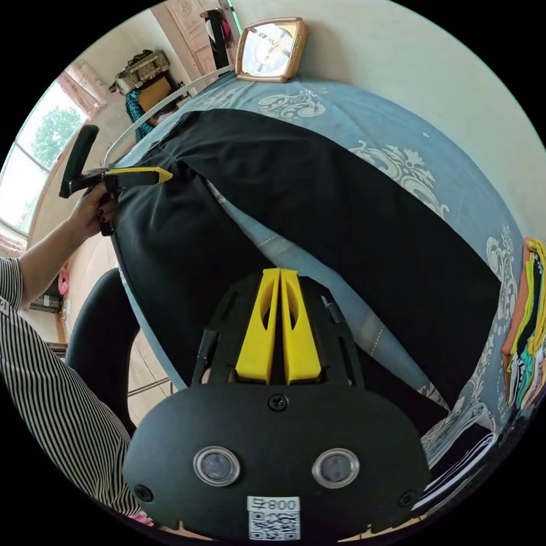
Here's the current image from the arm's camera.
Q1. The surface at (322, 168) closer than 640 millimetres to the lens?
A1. yes

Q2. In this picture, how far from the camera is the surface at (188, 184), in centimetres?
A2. About 33.7 centimetres from the camera.

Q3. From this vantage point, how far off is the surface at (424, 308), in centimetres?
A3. Roughly 20.3 centimetres from the viewpoint.

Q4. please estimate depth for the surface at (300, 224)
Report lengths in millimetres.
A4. That's 272 millimetres.

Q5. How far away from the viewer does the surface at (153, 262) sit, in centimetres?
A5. Somewhere near 30.2 centimetres.

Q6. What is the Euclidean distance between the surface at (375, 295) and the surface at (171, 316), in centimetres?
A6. Roughly 35.2 centimetres.

